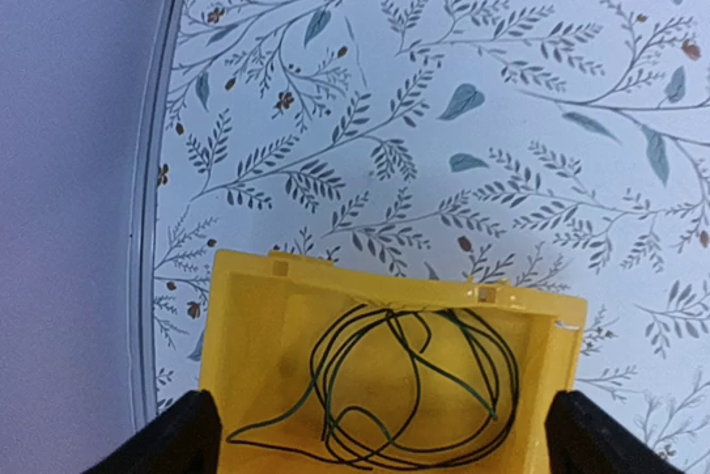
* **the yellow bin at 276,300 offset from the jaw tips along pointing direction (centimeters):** 13.4
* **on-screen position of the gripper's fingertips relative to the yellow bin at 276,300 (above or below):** below
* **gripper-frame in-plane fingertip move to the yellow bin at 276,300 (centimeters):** left: 6.1 / down: 7.5
